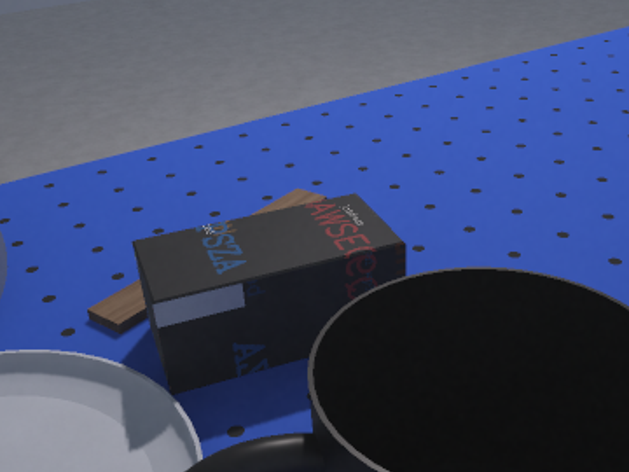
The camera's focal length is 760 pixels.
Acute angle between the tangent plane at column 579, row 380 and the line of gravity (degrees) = 1
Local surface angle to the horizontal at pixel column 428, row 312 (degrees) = 90
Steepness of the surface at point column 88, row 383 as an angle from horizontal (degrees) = 23
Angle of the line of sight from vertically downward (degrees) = 62
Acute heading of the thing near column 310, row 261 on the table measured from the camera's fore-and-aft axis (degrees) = 72
